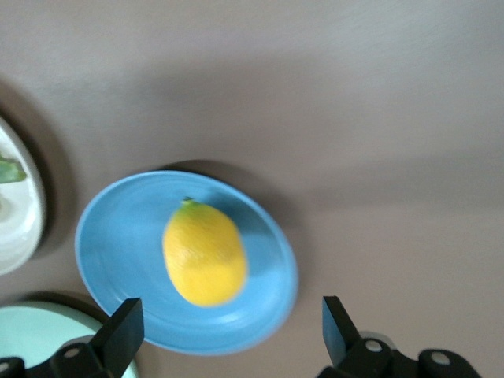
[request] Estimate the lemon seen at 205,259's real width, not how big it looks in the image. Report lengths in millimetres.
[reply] 59 millimetres
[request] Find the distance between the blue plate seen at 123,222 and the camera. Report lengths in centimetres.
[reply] 28.8 centimetres
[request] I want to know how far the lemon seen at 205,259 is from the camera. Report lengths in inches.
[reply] 8.8 inches
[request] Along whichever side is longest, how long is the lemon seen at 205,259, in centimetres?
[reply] 8.7 centimetres
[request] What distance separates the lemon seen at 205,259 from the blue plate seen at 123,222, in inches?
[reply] 4.4 inches
